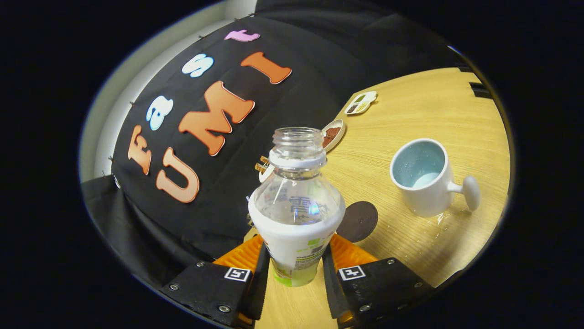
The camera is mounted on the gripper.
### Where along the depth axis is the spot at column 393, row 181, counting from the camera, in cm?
About 16.2 centimetres from the camera.

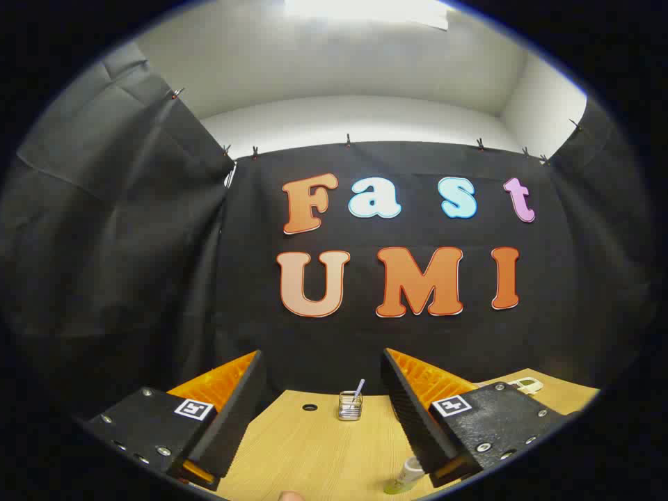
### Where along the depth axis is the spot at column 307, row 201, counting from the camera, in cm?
About 104.5 centimetres from the camera.

